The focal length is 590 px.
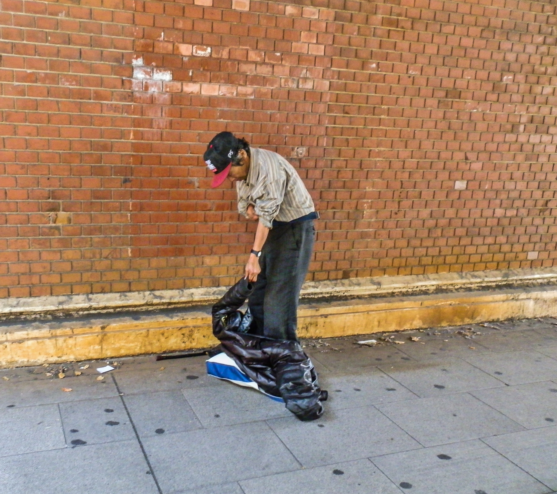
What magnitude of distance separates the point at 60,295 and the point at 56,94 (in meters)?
1.57

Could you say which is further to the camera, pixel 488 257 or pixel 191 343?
pixel 488 257

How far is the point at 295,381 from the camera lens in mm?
4273

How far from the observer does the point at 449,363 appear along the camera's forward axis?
536 cm

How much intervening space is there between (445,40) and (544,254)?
108 inches

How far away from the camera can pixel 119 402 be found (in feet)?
13.9

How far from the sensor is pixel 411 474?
356 centimetres

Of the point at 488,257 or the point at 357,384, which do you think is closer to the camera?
the point at 357,384

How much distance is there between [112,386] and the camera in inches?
176

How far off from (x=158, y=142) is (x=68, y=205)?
86cm

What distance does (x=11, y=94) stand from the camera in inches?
171

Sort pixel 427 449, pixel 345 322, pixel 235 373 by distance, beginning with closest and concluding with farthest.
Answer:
1. pixel 427 449
2. pixel 235 373
3. pixel 345 322

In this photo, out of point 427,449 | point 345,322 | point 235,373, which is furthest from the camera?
point 345,322

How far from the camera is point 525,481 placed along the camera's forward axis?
357 centimetres

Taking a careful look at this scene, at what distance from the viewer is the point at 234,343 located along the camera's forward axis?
461 centimetres

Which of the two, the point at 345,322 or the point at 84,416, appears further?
the point at 345,322

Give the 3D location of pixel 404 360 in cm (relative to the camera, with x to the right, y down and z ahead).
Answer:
(113, 102, 534)

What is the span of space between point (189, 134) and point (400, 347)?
2770 millimetres

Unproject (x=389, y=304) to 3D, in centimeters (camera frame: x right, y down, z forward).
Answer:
(111, 57, 593)

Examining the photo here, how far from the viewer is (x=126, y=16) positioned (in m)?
4.52

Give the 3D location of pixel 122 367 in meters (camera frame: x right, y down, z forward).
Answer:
(-1.25, 0.97, 4.79)

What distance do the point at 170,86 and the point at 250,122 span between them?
743mm

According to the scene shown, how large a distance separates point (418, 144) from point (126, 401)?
3.66m
